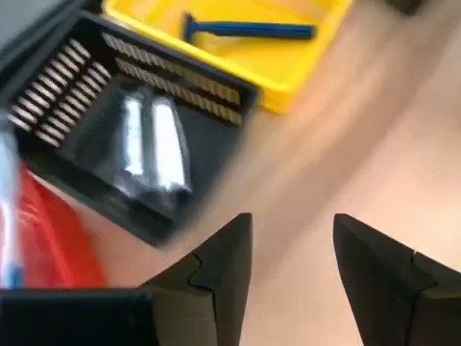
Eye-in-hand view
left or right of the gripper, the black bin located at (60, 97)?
Left
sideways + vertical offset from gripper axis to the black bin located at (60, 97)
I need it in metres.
0.165 metres left, 0.032 metres up
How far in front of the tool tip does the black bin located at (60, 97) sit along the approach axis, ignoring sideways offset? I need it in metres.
0.139 metres
